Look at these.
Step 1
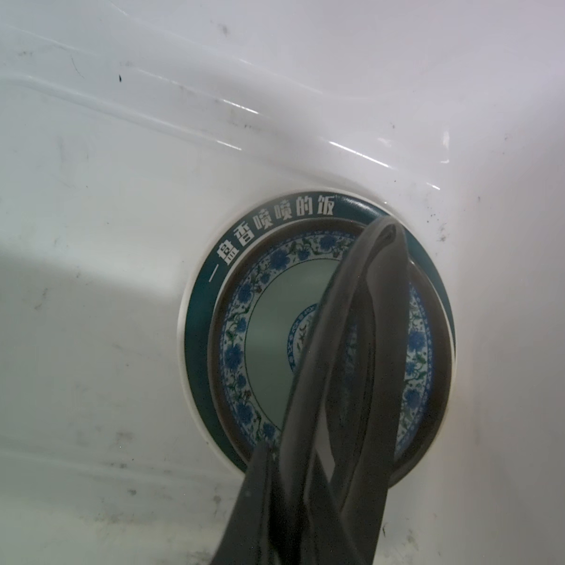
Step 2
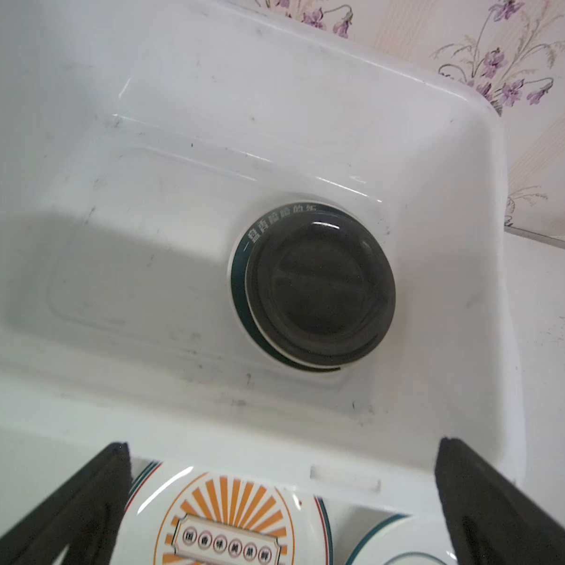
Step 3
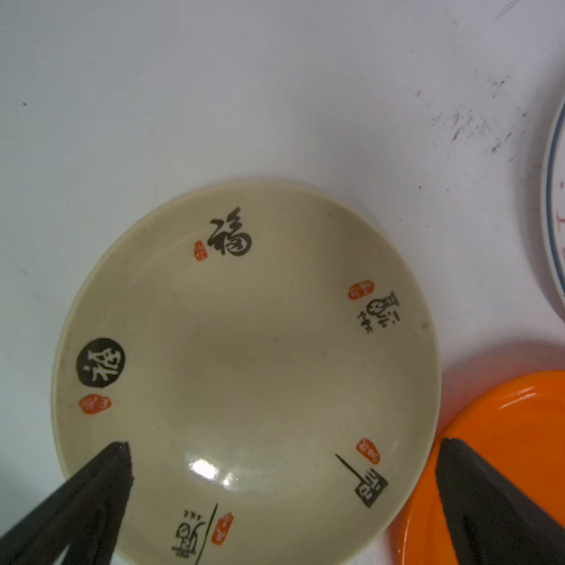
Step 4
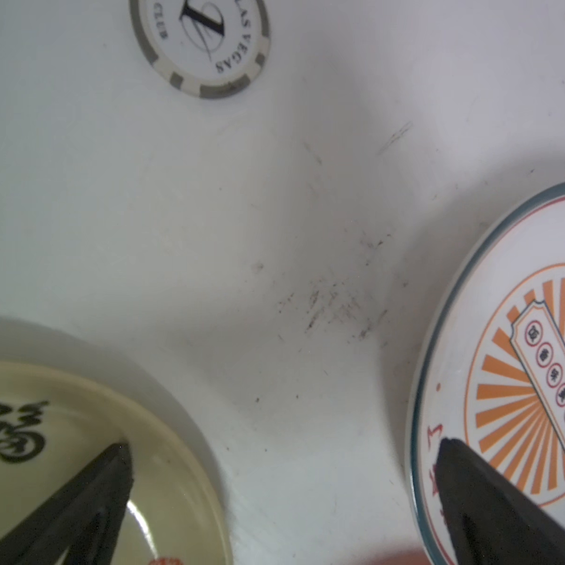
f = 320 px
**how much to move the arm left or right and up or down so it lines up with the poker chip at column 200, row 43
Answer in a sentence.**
The gripper is lined up with the poker chip at column 200, row 43 once it moves 2.5 cm left and 10.4 cm up.

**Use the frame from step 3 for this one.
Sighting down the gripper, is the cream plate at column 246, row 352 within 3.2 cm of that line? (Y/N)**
Y

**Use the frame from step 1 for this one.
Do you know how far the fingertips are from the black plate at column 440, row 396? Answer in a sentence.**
The black plate at column 440, row 396 lies roughly 15.2 cm from the fingertips.

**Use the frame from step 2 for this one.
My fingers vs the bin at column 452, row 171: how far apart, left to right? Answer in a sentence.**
Measured sideways from the fingers, the position of the bin at column 452, row 171 is 16.3 cm right.

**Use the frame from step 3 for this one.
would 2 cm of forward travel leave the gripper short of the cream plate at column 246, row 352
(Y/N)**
Y

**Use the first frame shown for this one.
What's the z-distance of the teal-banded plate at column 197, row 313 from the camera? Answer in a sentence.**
The teal-banded plate at column 197, row 313 appears at a camera distance of 18.1 cm.

